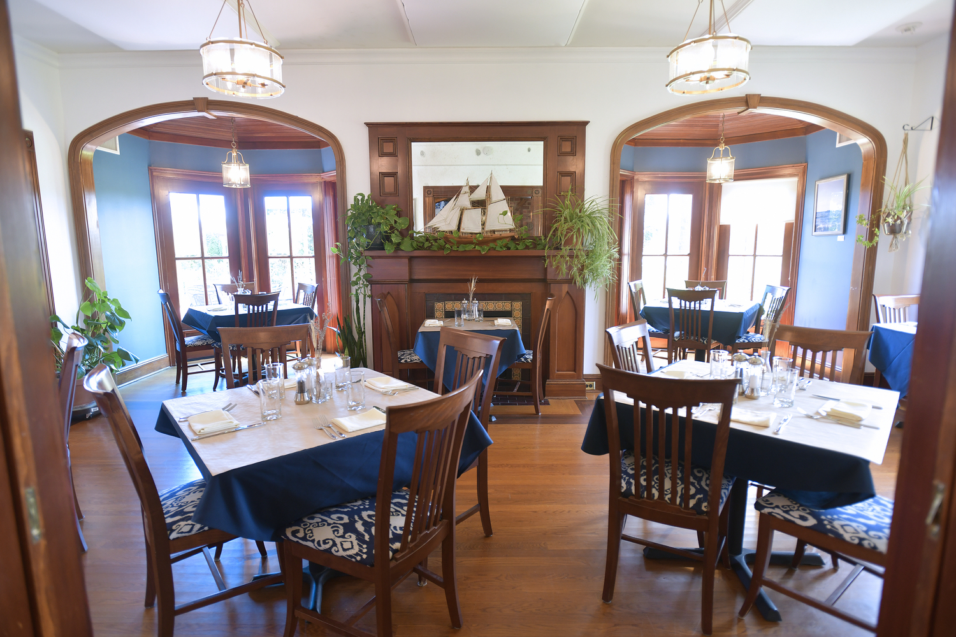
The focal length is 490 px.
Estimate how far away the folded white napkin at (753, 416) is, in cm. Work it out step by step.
Edge pixels: (731, 413), (774, 420)
True span ≈ 17.3 cm
Span in pixels = √((774 − 731)² + (420 − 413)²) = 44 px
Distance from the camera = focal length × true span ÷ span in pixels = 490 × 17.3 ÷ 44 = 192.7 cm
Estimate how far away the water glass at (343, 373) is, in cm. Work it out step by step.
Edge pixels: (342, 355), (342, 390)
True span ≈ 16.1 cm
Span in pixels = 390 − 355 = 35 px
Distance from the camera = focal length × true span ÷ span in pixels = 490 × 16.1 ÷ 35 = 225.4 cm
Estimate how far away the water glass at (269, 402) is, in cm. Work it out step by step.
Edge pixels: (267, 378), (272, 420)
True span ≈ 17.1 cm
Span in pixels = √((272 − 267)² + (420 − 378)²) = 42 px
Distance from the camera = focal length × true span ÷ span in pixels = 490 × 17.1 ÷ 42 = 199.5 cm
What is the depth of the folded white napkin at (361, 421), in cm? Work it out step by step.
Edge pixels: (333, 425), (385, 413)
True span ≈ 20.7 cm
Span in pixels = √((385 − 333)² + (425 − 413)²) = 53 px
Distance from the camera = focal length × true span ÷ span in pixels = 490 × 20.7 ÷ 53 = 191.4 cm
